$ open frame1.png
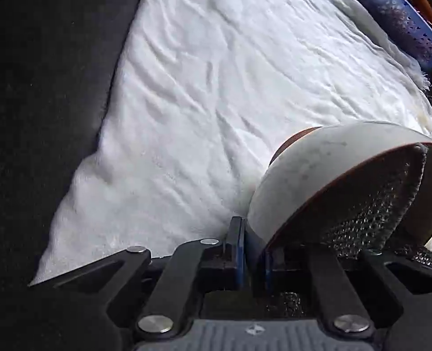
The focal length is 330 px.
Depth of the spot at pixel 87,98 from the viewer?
about 0.151m

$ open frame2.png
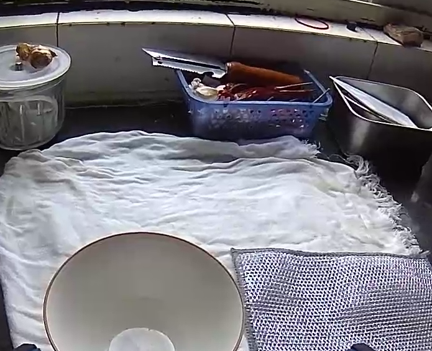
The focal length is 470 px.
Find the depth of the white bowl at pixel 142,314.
about 0.289m

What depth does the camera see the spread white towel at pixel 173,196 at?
about 0.422m

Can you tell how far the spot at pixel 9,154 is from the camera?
about 0.437m

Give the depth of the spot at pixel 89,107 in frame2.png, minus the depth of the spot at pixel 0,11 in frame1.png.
0.389m

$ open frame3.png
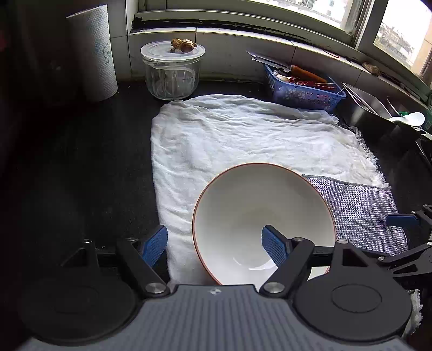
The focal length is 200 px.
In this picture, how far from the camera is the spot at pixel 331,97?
about 0.314m

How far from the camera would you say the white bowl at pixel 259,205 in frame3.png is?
about 0.178m

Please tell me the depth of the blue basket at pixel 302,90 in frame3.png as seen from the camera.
about 0.303m

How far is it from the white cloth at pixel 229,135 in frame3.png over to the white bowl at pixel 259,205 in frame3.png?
about 0.132m

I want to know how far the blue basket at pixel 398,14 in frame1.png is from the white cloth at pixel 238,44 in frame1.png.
about 0.222m

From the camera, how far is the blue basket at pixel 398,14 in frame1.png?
about 0.293m

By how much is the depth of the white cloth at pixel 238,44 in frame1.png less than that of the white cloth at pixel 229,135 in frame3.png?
0.071m

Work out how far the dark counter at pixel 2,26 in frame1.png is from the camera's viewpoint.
about 0.133m

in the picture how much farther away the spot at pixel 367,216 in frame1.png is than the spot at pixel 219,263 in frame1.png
about 0.051m

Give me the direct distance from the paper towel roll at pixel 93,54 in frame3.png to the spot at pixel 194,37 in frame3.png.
about 0.183m

